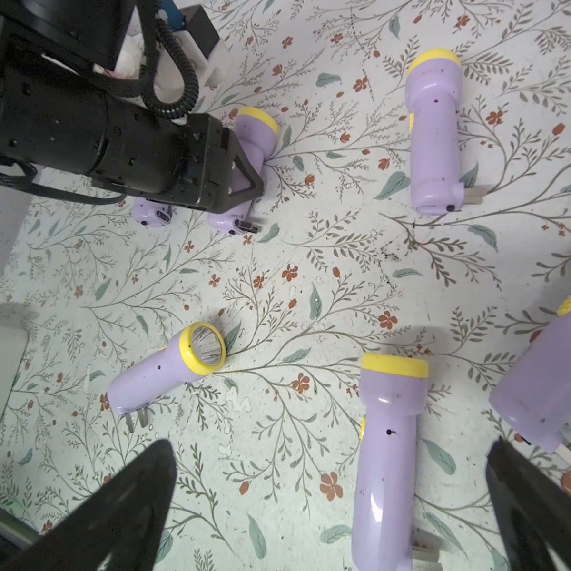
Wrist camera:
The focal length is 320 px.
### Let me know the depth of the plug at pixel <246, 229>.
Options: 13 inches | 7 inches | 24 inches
13 inches

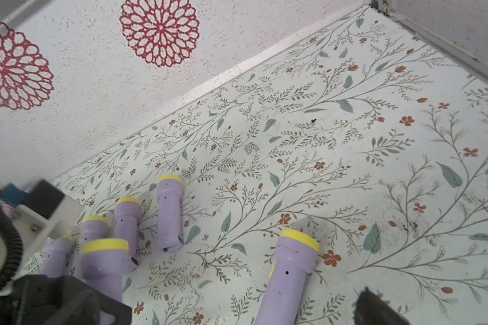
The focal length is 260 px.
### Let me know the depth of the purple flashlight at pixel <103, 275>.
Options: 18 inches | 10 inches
10 inches

